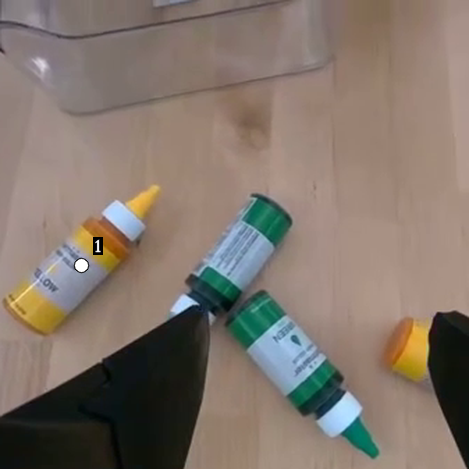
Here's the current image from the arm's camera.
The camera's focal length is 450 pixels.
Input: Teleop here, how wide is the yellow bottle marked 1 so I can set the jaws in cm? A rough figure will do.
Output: 3 cm.
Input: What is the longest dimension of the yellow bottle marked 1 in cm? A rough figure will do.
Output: 12 cm.
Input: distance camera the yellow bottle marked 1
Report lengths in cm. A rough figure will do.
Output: 28 cm.
